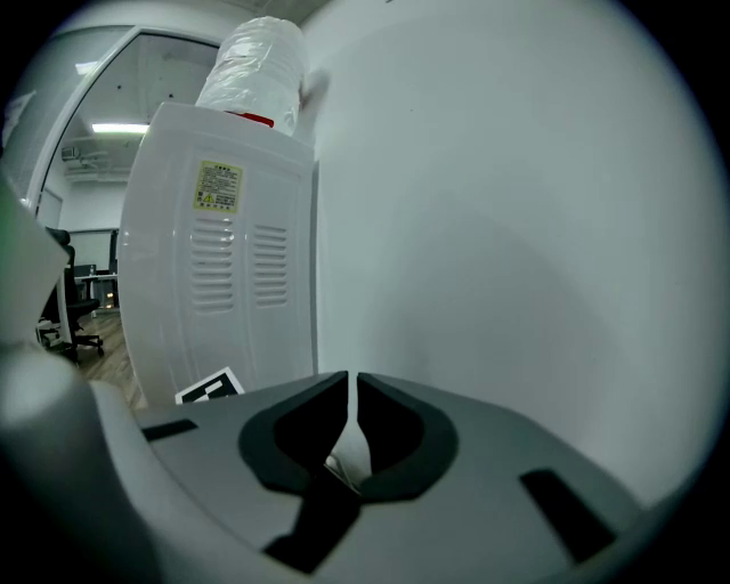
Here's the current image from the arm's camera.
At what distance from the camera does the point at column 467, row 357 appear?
I'd say 134 millimetres.
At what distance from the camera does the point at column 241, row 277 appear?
I'd say 224 millimetres.
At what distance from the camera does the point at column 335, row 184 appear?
I'd say 234 millimetres.
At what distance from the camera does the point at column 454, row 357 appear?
I'd say 142 millimetres.
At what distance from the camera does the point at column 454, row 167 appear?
I'd say 127 millimetres.
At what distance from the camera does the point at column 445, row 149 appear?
I'd say 129 millimetres.
